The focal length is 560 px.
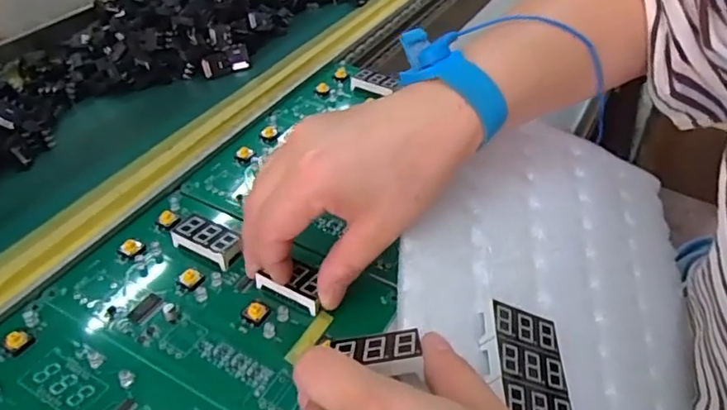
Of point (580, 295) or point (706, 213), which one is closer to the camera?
point (580, 295)

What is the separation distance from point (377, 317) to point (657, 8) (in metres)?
0.236

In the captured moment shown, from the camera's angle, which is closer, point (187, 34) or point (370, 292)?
point (370, 292)

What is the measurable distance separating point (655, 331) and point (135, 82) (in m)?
0.401

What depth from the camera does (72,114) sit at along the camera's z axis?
415mm

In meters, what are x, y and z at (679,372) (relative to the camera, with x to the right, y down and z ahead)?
(0.178, 0.094, 0.317)

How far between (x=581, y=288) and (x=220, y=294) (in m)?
0.198

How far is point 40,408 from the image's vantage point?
0.252 meters

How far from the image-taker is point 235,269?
1.037ft

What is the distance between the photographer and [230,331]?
0.940 ft

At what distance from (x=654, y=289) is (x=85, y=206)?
346 mm

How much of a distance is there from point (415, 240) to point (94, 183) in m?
0.206

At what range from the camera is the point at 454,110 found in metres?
0.272

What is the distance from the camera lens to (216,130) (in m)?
0.400

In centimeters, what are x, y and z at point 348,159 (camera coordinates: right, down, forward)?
(-0.7, -2.0, 25.3)

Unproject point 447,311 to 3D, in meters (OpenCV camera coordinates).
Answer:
(0.040, 0.050, 0.265)

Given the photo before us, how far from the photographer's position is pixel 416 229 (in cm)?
28.5

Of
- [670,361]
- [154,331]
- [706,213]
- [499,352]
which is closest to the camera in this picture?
[499,352]

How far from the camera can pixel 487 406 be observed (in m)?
0.192

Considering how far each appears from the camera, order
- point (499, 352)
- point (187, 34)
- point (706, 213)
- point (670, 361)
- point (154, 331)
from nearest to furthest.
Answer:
point (499, 352) < point (154, 331) < point (670, 361) < point (187, 34) < point (706, 213)

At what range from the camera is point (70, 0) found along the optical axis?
537mm

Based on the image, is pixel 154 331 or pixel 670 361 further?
pixel 670 361

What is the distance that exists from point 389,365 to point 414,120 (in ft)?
0.369
